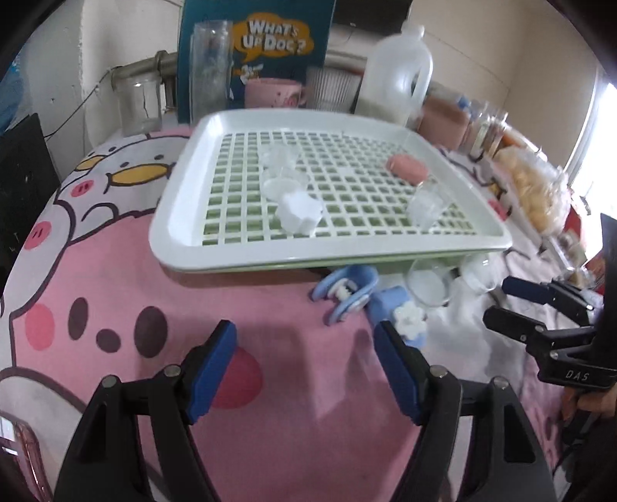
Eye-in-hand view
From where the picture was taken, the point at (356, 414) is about 0.103 meters away.
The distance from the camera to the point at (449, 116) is 0.306 meters.
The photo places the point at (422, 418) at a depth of 0.058 meters.
